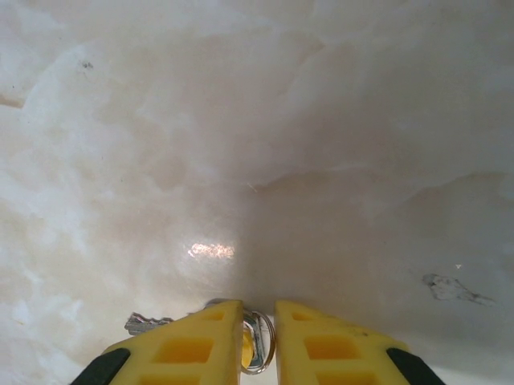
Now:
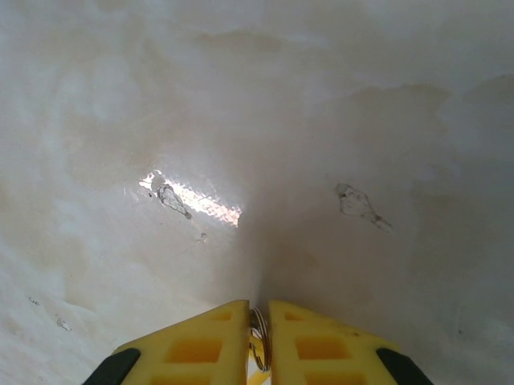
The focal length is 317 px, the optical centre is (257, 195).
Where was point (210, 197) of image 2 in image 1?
hidden
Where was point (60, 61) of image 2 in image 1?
[137, 236]
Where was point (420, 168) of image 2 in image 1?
[501, 242]
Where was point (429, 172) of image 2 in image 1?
[512, 243]
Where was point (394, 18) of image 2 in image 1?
[426, 128]
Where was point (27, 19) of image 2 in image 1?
[103, 212]
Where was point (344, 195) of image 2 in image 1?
[434, 283]
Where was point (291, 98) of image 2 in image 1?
[353, 215]
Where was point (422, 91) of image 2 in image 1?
[476, 179]
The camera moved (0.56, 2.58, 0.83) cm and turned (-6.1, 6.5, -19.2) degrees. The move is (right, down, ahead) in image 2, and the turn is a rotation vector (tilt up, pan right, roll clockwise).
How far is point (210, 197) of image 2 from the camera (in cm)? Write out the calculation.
Same point in image 1: hidden, so can't triangulate
Depth ~ 8.9 cm
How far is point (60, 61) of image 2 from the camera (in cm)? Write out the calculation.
Same point in image 1: (137, 236)
Lens distortion: small
Corrected for the turn = (137, 236) rotated by (6.1, -6.5, 19.2) degrees = (93, 154)
Disparity in y = 154 - 61 = 93 px
Pixels from centre = 154 - 195 = -41 px
Depth = (focal length * move down - pixels from centre * move ahead) / disparity = (317 * 2.58 - (-41) * 0.83) / 93 = (817.86 - (-34.03)) / 93 = 851.89 / 93 = 9.2 cm
